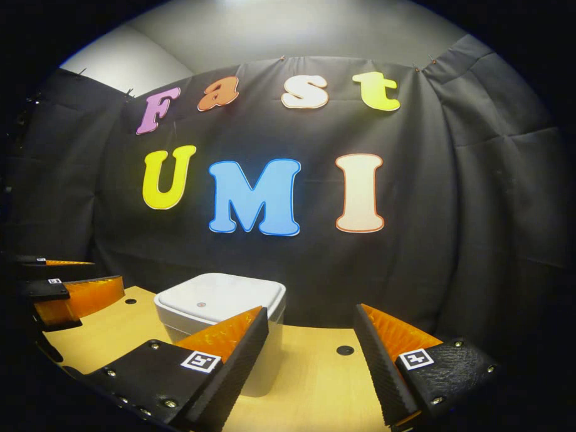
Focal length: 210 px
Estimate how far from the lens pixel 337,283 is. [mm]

647 mm

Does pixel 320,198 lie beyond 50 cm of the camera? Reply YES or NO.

YES

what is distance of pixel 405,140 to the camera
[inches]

24.4 in

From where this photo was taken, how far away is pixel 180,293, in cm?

29.8 cm

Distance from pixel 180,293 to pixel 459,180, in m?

0.915 m

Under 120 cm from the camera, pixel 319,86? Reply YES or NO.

YES

